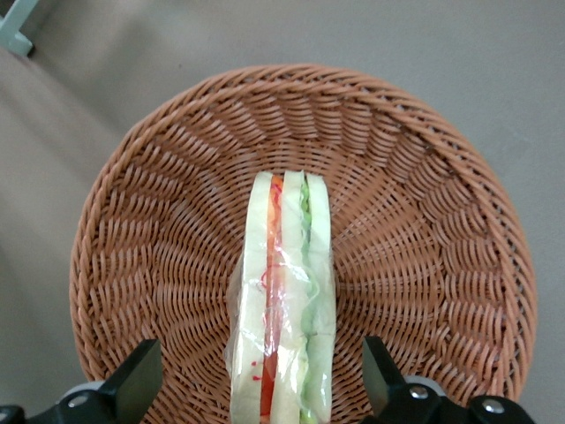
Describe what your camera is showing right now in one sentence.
A plastic-wrapped sandwich with white bread and red and green fillings is in or above a round brown wicker basket on a grey surface, with two dark gripper fingers at the bottom of the view.
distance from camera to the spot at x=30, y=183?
Roughly 0.302 meters.
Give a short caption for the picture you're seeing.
Wrapped sandwich and wicker basket
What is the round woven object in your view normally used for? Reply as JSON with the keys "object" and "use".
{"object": "wicker basket", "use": "holding or carrying items such as food"}
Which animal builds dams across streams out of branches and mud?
The beaver
